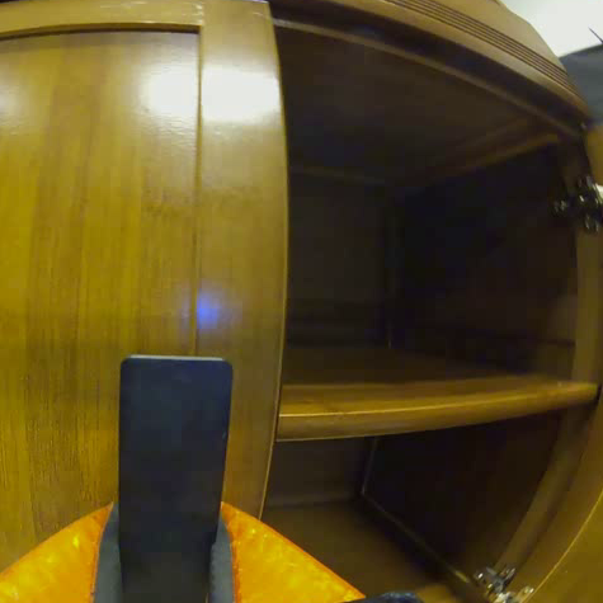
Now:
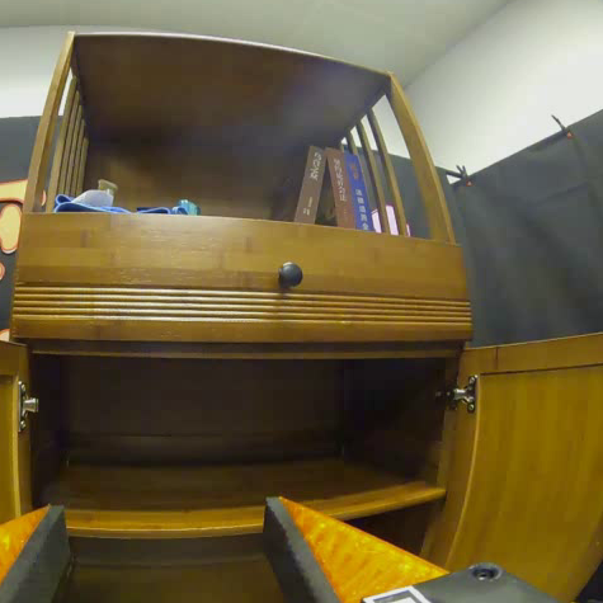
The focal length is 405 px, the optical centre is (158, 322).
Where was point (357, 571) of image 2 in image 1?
on the gripper
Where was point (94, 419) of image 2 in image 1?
hidden
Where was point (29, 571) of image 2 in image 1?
on the gripper
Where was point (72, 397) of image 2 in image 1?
hidden
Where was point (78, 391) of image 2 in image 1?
hidden
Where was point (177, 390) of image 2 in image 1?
hidden
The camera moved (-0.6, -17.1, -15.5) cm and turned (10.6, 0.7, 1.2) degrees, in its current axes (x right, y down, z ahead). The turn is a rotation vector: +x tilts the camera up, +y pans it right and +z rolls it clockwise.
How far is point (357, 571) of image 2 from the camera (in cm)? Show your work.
Same point in image 1: it moves with the camera, so can't triangulate
Estimated depth ≈ 8.3 cm
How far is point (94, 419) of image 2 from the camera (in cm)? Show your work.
Same point in image 1: hidden, so can't triangulate
Estimated depth ≈ 68.6 cm
